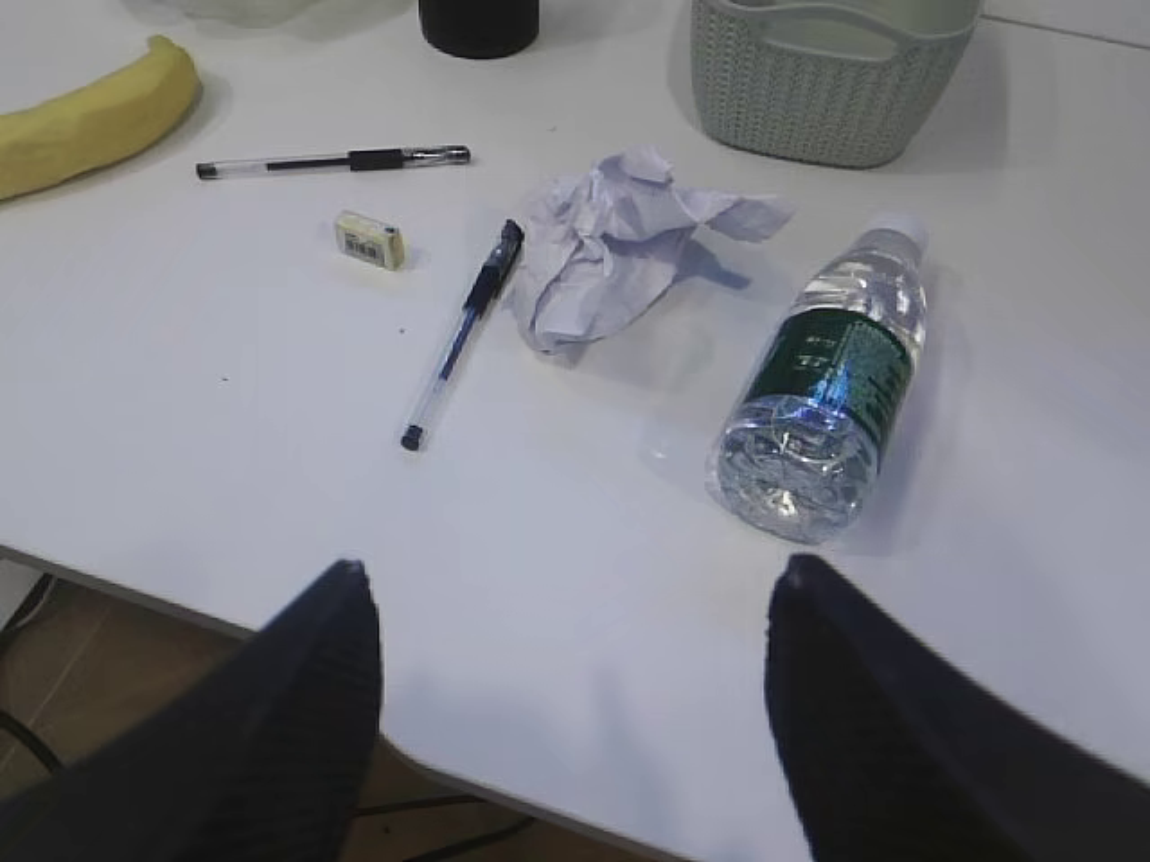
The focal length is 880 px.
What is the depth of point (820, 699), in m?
0.099
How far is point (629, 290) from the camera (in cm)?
44.4
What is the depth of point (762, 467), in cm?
34.0
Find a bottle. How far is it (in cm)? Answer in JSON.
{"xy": [825, 383], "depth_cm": 34.3}
